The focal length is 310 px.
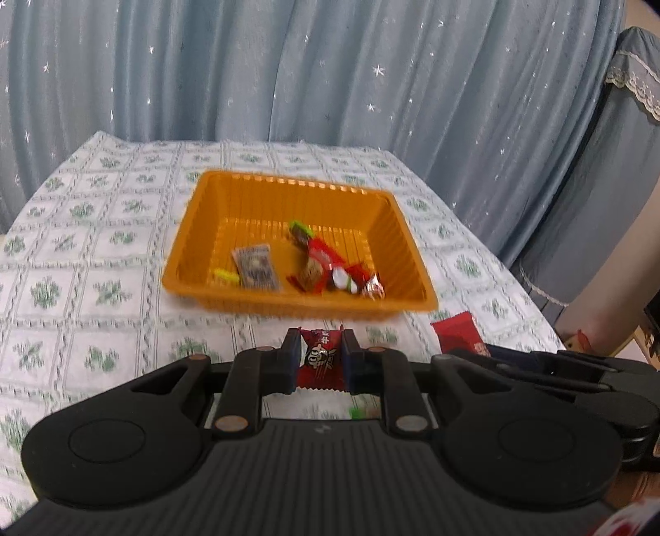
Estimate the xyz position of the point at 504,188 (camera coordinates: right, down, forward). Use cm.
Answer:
(78.4, -31.1, 112.4)

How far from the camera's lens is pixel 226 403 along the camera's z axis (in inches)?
2.66

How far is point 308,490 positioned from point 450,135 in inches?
41.05

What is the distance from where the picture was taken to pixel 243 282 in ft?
1.073

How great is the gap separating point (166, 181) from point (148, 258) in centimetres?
20.0

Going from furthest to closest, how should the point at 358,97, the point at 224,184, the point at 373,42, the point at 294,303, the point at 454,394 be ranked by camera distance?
the point at 358,97, the point at 373,42, the point at 224,184, the point at 294,303, the point at 454,394

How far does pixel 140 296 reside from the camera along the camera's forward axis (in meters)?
0.300

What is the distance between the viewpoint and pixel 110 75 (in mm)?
466

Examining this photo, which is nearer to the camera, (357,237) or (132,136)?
(357,237)

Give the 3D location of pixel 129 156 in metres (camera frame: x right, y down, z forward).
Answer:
(-0.398, -0.216, 0.523)

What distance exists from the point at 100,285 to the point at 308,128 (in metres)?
0.638

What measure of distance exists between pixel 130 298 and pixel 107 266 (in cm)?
6.4

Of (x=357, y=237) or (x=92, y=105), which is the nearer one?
(x=357, y=237)

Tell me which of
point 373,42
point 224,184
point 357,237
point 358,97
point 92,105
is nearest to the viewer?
point 224,184

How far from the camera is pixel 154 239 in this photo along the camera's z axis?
365 mm

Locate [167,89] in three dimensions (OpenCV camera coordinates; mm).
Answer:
(-356, -399, 569)

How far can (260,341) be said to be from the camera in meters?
0.301

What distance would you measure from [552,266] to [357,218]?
1.124m

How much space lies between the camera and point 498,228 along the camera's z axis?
123.2 cm

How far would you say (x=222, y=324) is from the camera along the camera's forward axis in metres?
0.304

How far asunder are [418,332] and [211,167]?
458 mm

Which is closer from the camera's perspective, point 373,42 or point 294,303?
point 294,303

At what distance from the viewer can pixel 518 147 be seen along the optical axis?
1.006 metres
